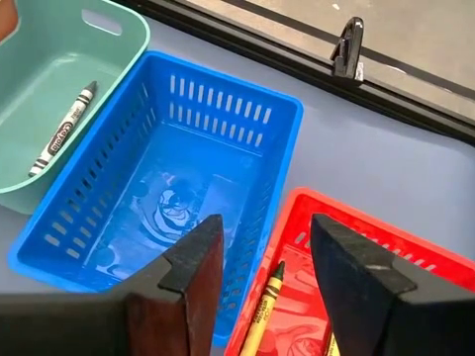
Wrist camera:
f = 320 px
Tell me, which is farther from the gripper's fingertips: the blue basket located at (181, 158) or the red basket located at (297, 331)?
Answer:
blue basket
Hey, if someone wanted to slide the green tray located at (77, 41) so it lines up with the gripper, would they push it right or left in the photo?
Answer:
right
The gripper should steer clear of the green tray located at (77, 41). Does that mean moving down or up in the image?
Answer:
down
